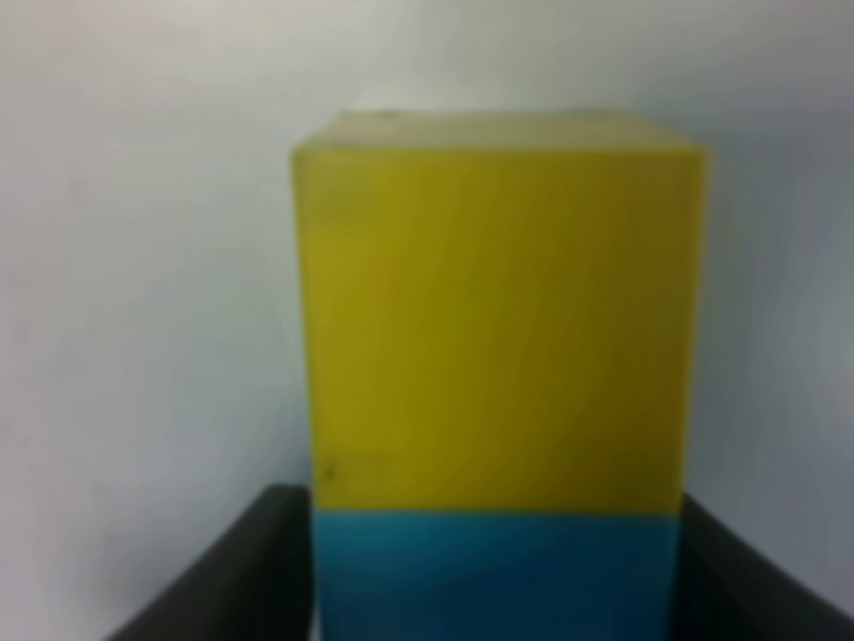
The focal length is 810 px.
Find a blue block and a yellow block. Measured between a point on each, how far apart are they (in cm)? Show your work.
Blue block: pixel (501, 574), depth ≈ 9.9 cm
Yellow block: pixel (501, 307), depth ≈ 8.7 cm
Offset in the image plane ≈ 3.2 cm
Depth offset = 9.9 - 8.7 = 1.2 cm
Distance = √(offset in the image plane² + depth offset²) = √(3.2² + 1.2²) = 3.4 cm
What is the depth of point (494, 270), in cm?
8.6
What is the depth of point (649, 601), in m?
0.099
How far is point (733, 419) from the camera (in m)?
0.133
